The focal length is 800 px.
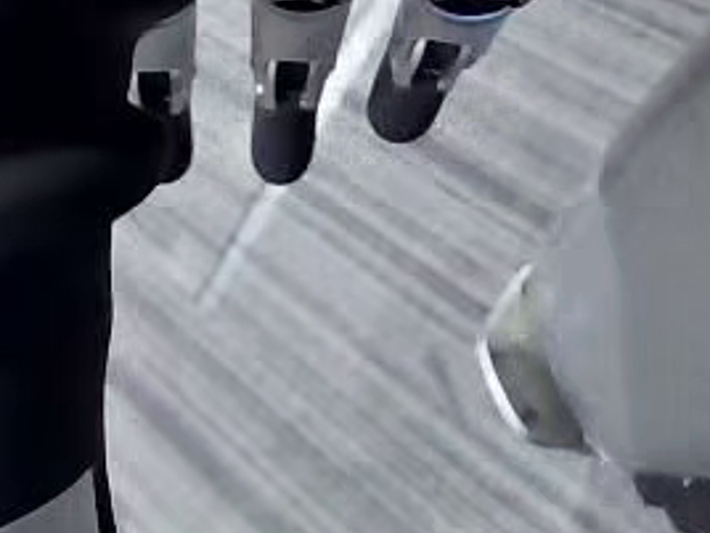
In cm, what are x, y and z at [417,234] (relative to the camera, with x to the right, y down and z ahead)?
(4.0, -2.1, 59.6)

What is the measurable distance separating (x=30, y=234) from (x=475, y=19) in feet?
0.305

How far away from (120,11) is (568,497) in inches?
20.91

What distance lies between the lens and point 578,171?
564 millimetres

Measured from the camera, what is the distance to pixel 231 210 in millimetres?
658

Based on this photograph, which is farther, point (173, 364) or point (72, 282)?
point (173, 364)

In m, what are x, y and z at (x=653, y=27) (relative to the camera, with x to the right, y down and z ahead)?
(0.169, -0.138, 0.559)

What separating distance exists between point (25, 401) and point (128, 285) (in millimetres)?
666

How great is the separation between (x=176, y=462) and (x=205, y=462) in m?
0.029

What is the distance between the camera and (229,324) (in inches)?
25.51

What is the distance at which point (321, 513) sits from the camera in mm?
599

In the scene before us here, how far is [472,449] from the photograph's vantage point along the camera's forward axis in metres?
0.564

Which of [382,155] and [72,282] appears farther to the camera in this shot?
[382,155]

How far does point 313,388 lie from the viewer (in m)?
0.614

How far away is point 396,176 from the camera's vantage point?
607mm

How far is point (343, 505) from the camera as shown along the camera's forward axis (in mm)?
594

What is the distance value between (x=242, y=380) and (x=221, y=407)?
0.030 metres

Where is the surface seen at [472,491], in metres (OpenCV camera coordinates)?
(0.077, 0.151, 0.561)

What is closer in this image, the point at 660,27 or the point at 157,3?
the point at 157,3

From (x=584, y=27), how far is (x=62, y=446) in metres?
0.561

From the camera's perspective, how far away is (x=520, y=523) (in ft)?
1.795
